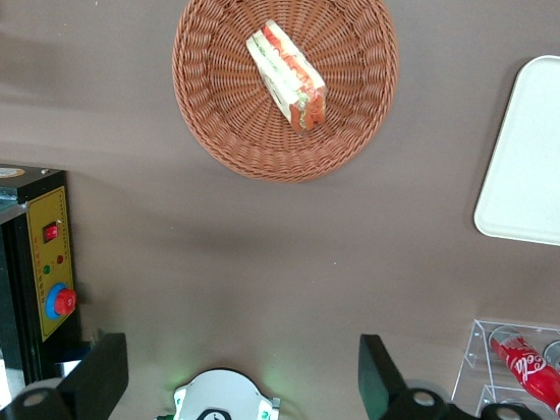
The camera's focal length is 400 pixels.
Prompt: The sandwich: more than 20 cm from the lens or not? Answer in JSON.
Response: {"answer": true}

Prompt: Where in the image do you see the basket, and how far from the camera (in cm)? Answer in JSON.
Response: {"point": [223, 118], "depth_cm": 57.5}

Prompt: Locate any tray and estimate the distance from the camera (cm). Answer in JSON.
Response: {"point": [548, 159], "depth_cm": 57.9}

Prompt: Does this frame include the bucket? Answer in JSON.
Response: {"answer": false}

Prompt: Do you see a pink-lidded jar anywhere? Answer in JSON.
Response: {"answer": false}

